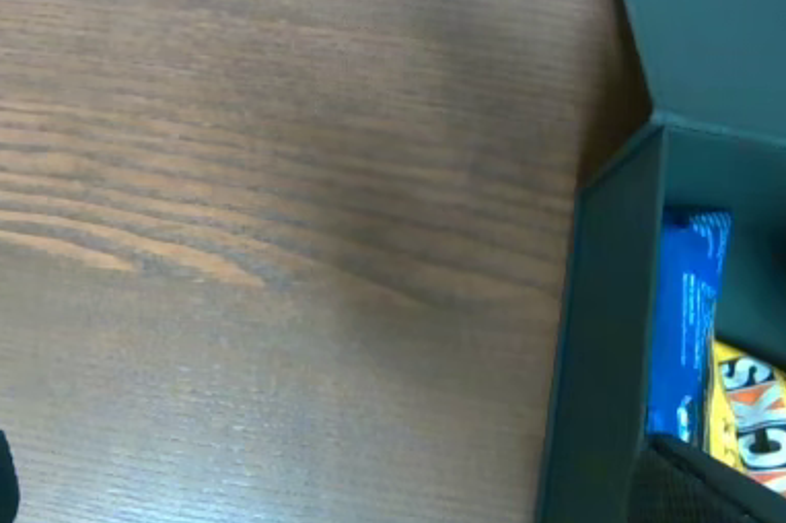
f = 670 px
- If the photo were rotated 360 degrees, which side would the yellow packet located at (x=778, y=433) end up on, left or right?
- Right
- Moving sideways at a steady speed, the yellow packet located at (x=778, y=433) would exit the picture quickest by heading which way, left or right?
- Right
